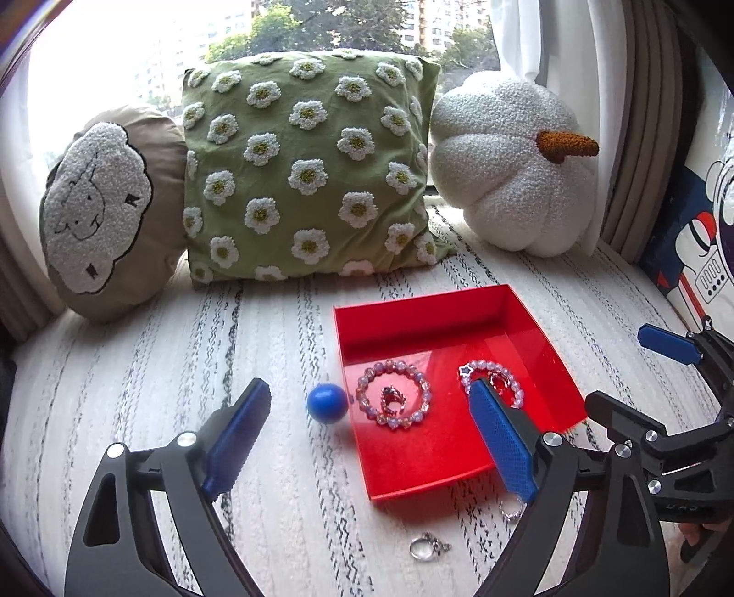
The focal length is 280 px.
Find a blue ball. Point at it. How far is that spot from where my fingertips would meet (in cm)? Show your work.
Where the fingertips would meet: pixel (365, 378), depth ≈ 13.1 cm
Blue ball: pixel (327, 403), depth ≈ 20.8 cm
Ahead = object depth - fingertip depth = 20.8 - 13.1 = 7.7 cm
Right of the fingertips ≈ -3.0 cm
Down from the fingertips ≈ 4.1 cm
Total distance = sqrt(ahead^2 + right^2 + down^2) = sqrt(7.7^2 + (-3.0)^2 + 4.1^2) = 9.2 cm
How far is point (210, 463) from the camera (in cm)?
6.3
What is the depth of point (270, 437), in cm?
22.7
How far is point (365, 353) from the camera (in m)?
0.292
